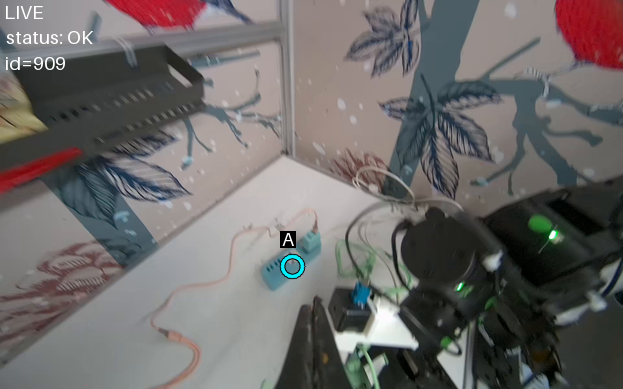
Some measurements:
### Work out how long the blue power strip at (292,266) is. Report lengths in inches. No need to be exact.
That's around 6 inches.

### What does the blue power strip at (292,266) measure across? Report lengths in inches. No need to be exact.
Somewhere near 2 inches.

